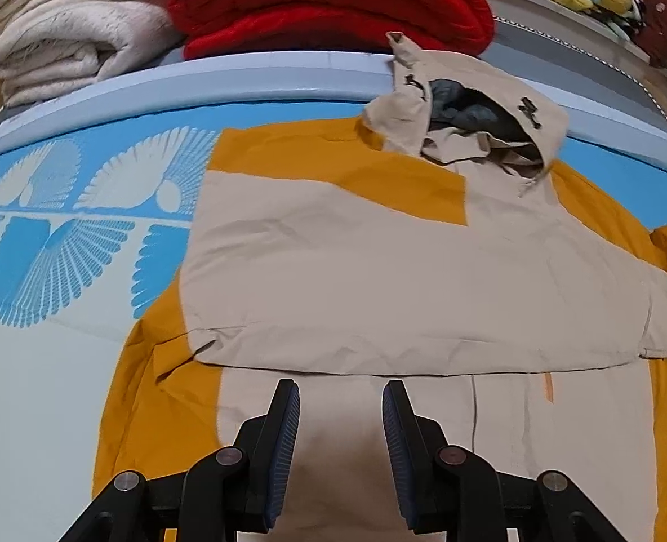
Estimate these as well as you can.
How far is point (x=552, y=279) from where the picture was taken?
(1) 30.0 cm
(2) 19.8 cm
(1) 30.0 cm
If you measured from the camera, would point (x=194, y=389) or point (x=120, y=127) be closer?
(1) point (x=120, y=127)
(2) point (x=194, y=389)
(2) point (x=194, y=389)
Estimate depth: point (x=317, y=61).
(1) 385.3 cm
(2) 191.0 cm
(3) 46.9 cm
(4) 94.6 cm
(3) 46.9 cm
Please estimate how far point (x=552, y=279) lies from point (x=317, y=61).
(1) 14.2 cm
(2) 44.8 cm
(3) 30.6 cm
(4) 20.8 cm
(2) 44.8 cm
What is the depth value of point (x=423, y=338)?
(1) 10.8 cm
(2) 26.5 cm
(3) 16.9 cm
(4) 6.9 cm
(2) 26.5 cm
